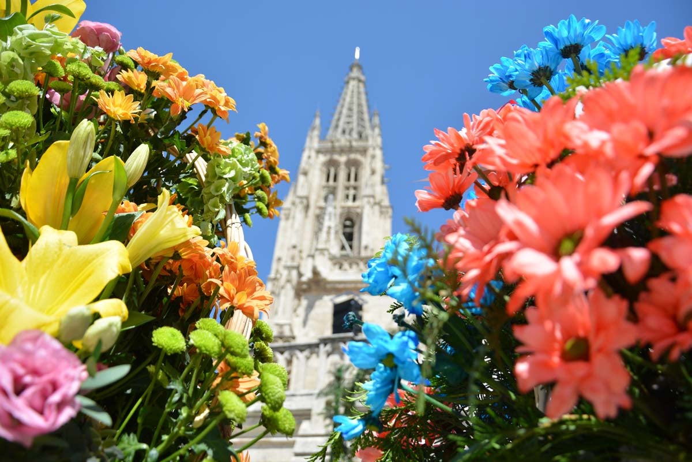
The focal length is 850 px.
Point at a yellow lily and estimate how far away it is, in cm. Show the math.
Pixel: (54, 193)
Edge pixels: (22, 183), (111, 201)
Apparent size = sqrt((111 - 22)^2 + (201 - 183)^2) = 91 px
Physical size: about 7.8 cm
Distance from the camera = focal length * physical size / apparent size = 850 * 7.8 / 91 = 72.9 cm
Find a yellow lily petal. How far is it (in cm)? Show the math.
Pixel: (68, 271)
Edge pixels: (23, 283), (127, 254)
Apparent size = sqrt((127 - 23)^2 + (283 - 254)^2) = 108 px
Physical size: about 8.2 cm
Distance from the camera = focal length * physical size / apparent size = 850 * 8.2 / 108 = 64.5 cm
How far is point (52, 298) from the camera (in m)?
0.64
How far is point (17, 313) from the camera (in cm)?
58.7
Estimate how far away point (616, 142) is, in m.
0.54
